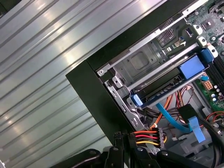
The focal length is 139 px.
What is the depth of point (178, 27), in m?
0.203
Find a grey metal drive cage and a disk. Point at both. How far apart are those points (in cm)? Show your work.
Grey metal drive cage: pixel (140, 62), depth ≈ 34.0 cm
Disk: pixel (164, 88), depth ≈ 19.2 cm
Difference in the image plane ≈ 5.9 cm
Depth difference = 34.0 - 19.2 = 14.8 cm
Distance = √(difference in the image plane² + depth difference²) = √(5.9² + 14.8²) = 15.9 cm
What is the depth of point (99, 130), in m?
0.371
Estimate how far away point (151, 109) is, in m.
0.278
